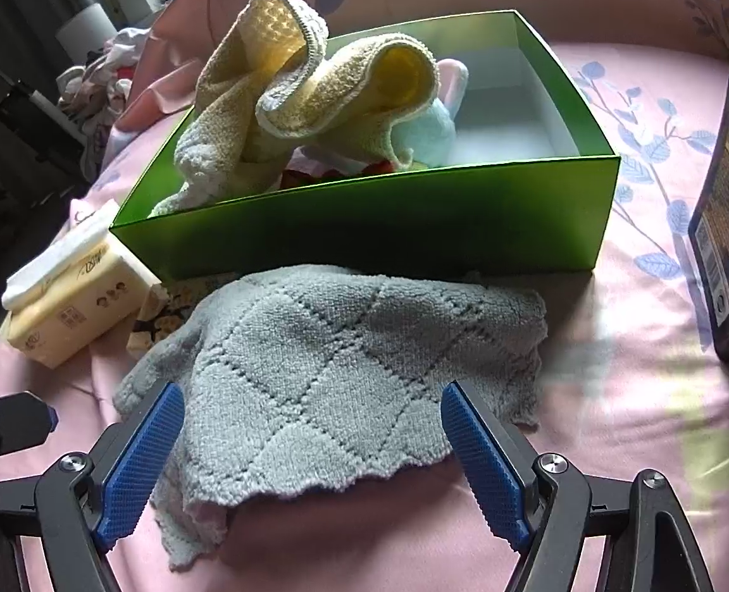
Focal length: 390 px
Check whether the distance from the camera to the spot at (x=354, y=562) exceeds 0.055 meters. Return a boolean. true
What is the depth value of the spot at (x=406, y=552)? about 0.129 meters
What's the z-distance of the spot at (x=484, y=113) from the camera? about 0.271 meters
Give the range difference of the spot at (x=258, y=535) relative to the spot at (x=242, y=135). about -0.038 meters
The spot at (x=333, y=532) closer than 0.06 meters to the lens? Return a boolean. false
